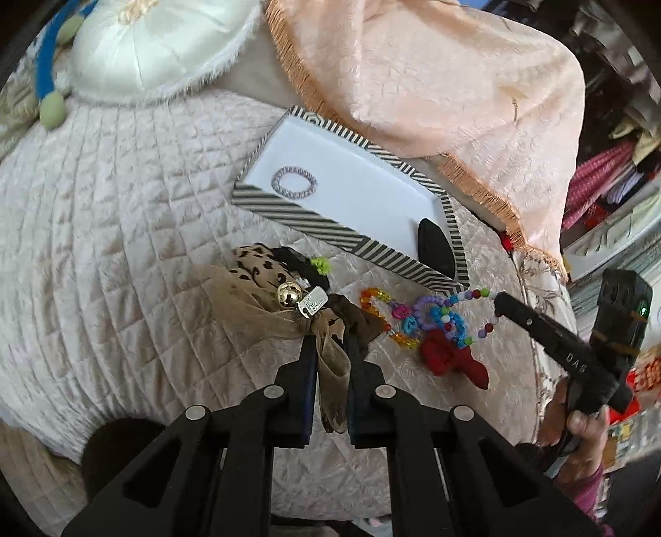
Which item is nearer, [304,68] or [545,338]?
[545,338]

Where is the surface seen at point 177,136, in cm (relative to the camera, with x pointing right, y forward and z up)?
(-21.0, 26.0, 19.2)

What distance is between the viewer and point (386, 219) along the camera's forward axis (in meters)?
0.356

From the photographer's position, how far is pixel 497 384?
318 mm

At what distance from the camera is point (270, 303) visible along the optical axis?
126 millimetres

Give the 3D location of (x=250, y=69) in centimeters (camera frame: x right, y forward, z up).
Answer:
(-16.5, 36.9, 42.2)

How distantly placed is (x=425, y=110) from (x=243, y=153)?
339mm

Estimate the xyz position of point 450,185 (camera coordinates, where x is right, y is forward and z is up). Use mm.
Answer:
(278, 519, 214)

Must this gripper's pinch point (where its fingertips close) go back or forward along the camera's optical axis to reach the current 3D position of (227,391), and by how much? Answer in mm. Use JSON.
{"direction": "forward", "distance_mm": 38}

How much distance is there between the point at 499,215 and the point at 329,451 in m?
0.631

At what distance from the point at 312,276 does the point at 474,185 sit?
525 millimetres

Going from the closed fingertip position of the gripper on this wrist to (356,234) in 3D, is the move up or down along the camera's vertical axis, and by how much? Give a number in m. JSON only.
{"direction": "up", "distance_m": 0.080}

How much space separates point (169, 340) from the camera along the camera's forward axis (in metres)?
0.164

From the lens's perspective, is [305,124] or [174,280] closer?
[174,280]

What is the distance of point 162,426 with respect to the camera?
134 mm

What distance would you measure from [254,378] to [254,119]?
0.387m

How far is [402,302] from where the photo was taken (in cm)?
30.0

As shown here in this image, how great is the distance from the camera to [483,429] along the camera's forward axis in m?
0.055

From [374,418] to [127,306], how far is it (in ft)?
0.659

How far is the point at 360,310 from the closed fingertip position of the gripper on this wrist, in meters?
0.024

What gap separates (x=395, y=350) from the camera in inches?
10.20

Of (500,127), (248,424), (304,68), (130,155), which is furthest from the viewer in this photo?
(500,127)

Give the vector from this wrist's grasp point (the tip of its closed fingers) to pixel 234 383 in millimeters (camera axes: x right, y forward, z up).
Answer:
(-74, 43, -47)

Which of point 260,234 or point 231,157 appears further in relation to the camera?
point 231,157

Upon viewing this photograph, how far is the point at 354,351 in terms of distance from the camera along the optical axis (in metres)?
0.105

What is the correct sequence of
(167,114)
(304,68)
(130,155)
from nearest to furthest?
(130,155) → (167,114) → (304,68)

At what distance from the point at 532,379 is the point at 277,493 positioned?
1.826ft
